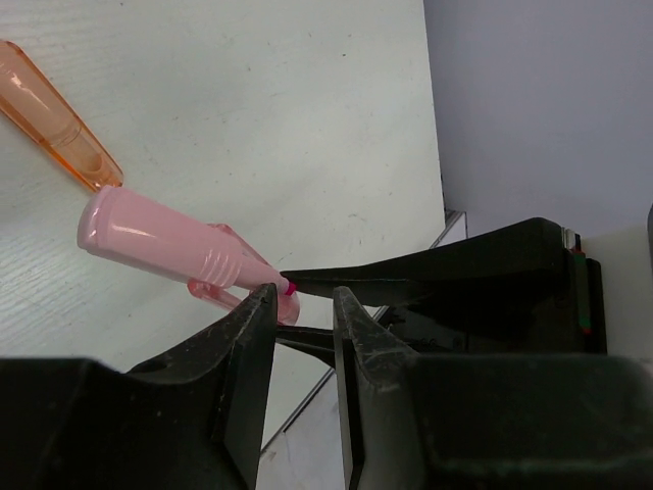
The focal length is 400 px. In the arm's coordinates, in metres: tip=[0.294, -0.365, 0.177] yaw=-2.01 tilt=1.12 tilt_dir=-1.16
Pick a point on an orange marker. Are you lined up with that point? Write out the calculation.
Orange marker: at (31, 101)
Spot straight below the gripper: (106, 255)
Error right in the picture: about -0.038 m
Error up in the picture: about 0.081 m
Picture right, in the arm's axes = (cos(yaw), sin(yaw)) = (cos(-2.01), sin(-2.01)) = (-0.425, -0.905)
Picture up, in the arm's axes = (-sin(yaw), cos(yaw)) = (0.905, -0.425)
Move = error right * picture right + error up * picture up = -0.038 * (-0.425, -0.905) + 0.081 * (0.905, -0.425) = (0.089, 0.000) m
Target = tip + move = (0.294, -0.365) + (0.089, 0.000) = (0.383, -0.365) m
Distance to move = sqrt(0.089^2 + 0.000^2) = 0.089 m
Lined up (within 0.02 m)? 0.089 >= 0.02, so no
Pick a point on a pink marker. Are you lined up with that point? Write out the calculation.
Pink marker: at (126, 229)
Spot straight below the gripper: (106, 255)
Error right in the picture: about -0.058 m, after correcting for the viewing angle (in raw pixels, the point is right of the landing spot)
Error up in the picture: about 0.027 m
Picture right, in the arm's axes = (cos(yaw), sin(yaw)) = (cos(-2.01), sin(-2.01)) = (-0.425, -0.905)
Picture up, in the arm's axes = (-sin(yaw), cos(yaw)) = (0.905, -0.425)
Move = error right * picture right + error up * picture up = -0.058 * (-0.425, -0.905) + 0.027 * (0.905, -0.425) = (0.049, 0.041) m
Target = tip + move = (0.294, -0.365) + (0.049, 0.041) = (0.343, -0.324) m
Distance to move = sqrt(0.049^2 + 0.041^2) = 0.064 m
Lined up (within 0.02 m)? 0.064 >= 0.02, so no
